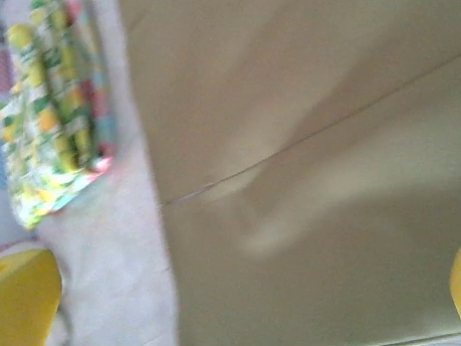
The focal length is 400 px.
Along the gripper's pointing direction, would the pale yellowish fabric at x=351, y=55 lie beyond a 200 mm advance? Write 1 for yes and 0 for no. 0
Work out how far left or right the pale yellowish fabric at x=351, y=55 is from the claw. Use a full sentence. The left-right offset of the pale yellowish fabric at x=351, y=55 with respect to the end effector is 52 mm to the right.
